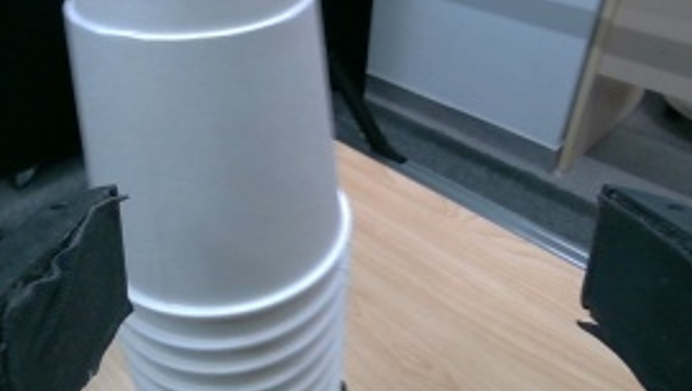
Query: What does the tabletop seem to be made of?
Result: Light-coloured wood
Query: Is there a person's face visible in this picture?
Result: No, there isn't.
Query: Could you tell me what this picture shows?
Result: A tall stack of white cups stands on a light wooden surface between two dark gripper fingers, with grey flooring and pale furniture behind.
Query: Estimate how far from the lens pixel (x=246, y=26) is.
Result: 0.126 metres
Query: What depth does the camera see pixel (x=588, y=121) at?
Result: 1.599 metres
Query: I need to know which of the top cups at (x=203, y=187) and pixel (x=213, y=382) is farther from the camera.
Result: Pixel (x=213, y=382)
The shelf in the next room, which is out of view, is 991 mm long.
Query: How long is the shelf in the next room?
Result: The shelf in the next room is 991 mm long.
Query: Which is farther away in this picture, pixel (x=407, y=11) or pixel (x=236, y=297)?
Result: Pixel (x=407, y=11)
